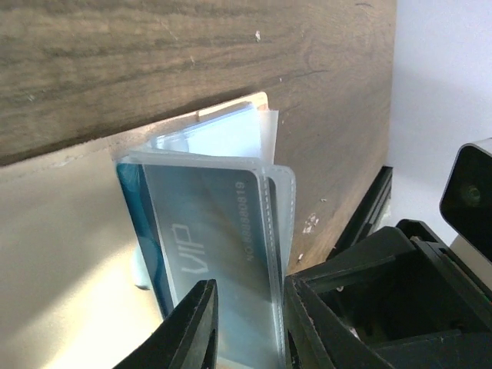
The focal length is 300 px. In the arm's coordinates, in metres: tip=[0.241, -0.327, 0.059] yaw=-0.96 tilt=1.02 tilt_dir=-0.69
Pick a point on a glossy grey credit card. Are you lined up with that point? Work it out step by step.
Glossy grey credit card: pixel (207, 207)
Where the gripper would land if lowered vertically: (180, 272)
Gap right in the image ≈ -0.001 m
Gap up in the image ≈ 0.028 m
Image right, in the arm's axes = (cos(yaw), sin(yaw)) = (cos(-0.96), sin(-0.96)) = (0.574, -0.819)
Image up, in the arm's axes = (-sin(yaw), cos(yaw)) = (0.819, 0.574)
Move = gap right · image right + gap up · image up = -0.001 · (0.574, -0.819) + 0.028 · (0.819, 0.574) = (0.022, 0.017) m
Target = tip + move = (0.241, -0.327) + (0.022, 0.017) = (0.263, -0.310) m
Distance to move = √(0.022² + 0.017²) = 0.028 m
Lined up (within 0.02 m)? 0.028 ≥ 0.02, so no
